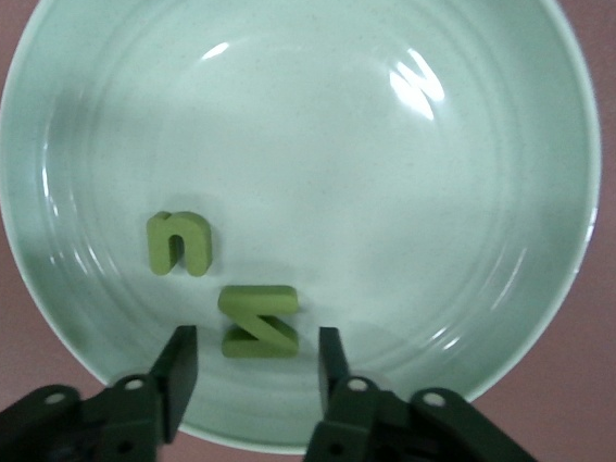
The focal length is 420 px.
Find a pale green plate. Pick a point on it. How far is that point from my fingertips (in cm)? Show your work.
Where the fingertips would meet: at (256, 365), depth ≈ 16.4 cm
Pale green plate: at (541, 83), depth ≈ 13.5 cm
Ahead = object depth - fingertip depth = 13.5 - 16.4 = -2.9 cm
Right of the fingertips ≈ 9.4 cm
Down from the fingertips ≈ -10.2 cm
Total distance = sqrt(ahead^2 + right^2 + down^2) = sqrt((-2.9)^2 + 9.4^2 + (-10.2)^2) = 14.2 cm
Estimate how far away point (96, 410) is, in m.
0.112
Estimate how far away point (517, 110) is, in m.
0.144
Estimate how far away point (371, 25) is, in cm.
14.4
